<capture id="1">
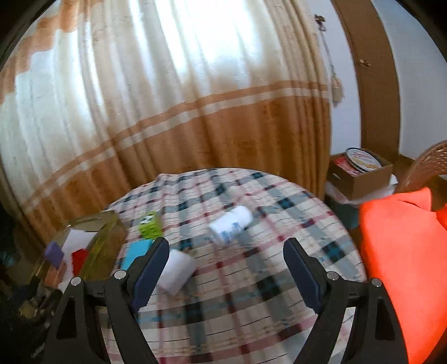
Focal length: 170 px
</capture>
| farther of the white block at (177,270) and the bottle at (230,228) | the bottle |
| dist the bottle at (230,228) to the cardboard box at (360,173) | 78.9cm |
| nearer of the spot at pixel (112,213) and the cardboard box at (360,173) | the spot at pixel (112,213) |
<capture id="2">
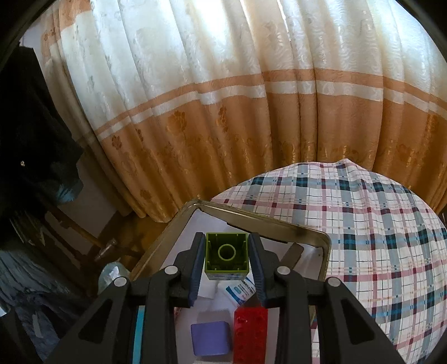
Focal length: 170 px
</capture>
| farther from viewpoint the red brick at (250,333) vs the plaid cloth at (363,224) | the plaid cloth |
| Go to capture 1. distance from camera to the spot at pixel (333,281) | 6.3cm |
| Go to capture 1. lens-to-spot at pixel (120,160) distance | 56.4cm |
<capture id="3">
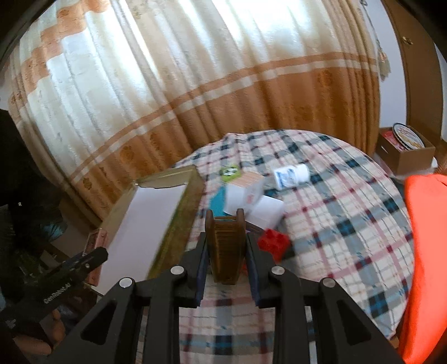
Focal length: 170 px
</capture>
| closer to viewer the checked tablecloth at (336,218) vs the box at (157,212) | the checked tablecloth |
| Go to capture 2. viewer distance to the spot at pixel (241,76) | 38.4cm |
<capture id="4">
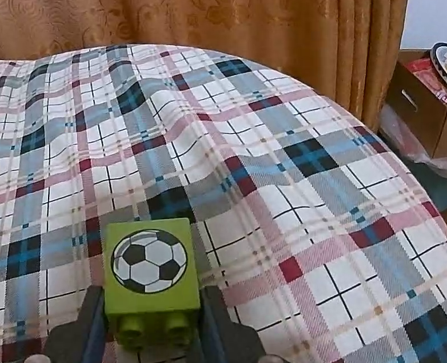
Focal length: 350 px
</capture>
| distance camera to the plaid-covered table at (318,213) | 15.4cm |
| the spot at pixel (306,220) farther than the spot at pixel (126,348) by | 3.7cm |
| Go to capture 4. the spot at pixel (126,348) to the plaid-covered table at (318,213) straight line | 9.9cm |
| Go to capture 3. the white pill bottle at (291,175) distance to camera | 24.6cm |
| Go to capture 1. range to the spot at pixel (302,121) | 60.9cm |
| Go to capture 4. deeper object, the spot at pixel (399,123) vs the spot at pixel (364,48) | the spot at pixel (399,123) |
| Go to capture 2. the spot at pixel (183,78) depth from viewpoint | 47.1cm |
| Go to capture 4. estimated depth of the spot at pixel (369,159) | 17.6cm |
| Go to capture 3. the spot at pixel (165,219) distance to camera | 31.1cm |
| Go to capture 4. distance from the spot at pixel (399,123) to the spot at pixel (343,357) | 82.6cm |
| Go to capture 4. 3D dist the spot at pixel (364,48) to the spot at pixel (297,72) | 15.8cm |
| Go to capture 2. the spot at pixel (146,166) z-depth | 80.5cm |
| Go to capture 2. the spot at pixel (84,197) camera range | 94.8cm |
